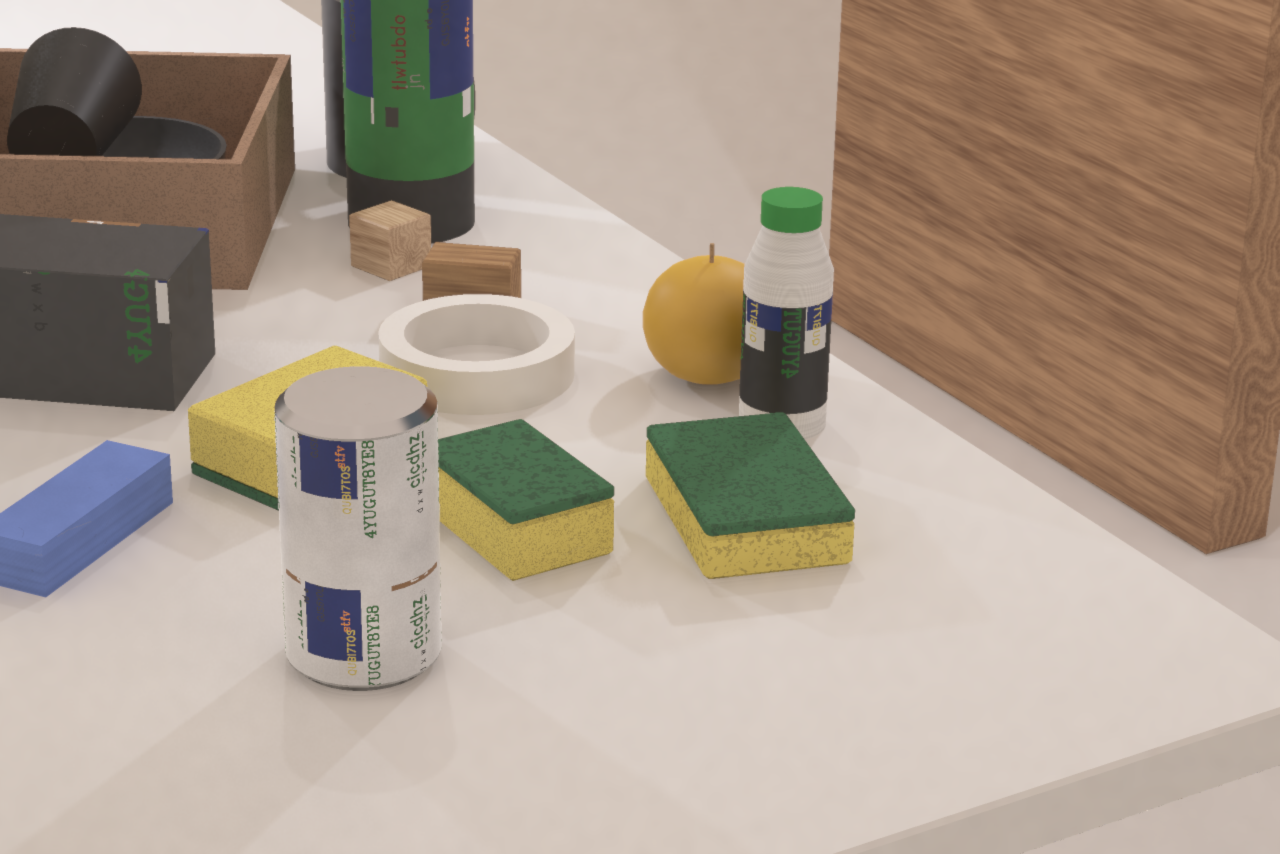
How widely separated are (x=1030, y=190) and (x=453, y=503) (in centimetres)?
156.7

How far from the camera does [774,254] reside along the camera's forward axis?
1303 mm

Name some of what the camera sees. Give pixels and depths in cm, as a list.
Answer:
- bottle (787,312): 130.8 cm
- sponge (523,500): 119.7 cm

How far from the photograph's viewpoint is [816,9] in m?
4.220

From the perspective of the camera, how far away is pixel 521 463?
123.1cm

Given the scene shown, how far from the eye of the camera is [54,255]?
1.353m

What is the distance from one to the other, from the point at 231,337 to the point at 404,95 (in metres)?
0.187

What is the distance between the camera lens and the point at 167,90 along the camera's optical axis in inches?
65.27

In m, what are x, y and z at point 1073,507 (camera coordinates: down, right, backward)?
(0.080, 0.431, -2.664)

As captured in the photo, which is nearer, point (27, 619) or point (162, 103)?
point (27, 619)

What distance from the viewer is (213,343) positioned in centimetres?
141.6

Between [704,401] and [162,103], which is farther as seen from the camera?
[162,103]

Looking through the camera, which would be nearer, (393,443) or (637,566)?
(393,443)

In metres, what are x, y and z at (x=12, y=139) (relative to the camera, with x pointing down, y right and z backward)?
(-0.163, -0.356, -1.517)

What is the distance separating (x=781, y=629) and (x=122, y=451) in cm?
32.7

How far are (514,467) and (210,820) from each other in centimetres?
26.4

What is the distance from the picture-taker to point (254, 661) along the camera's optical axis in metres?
1.134

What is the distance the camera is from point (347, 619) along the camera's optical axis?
1095 mm
